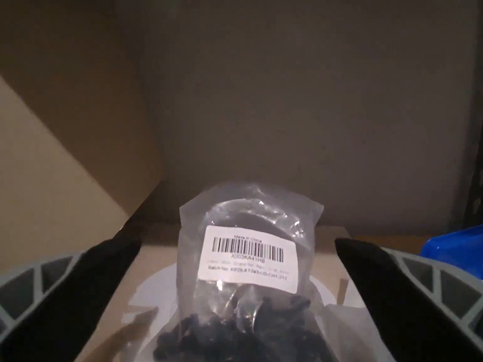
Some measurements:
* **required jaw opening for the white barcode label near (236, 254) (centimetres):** 3
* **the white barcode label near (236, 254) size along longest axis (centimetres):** 5
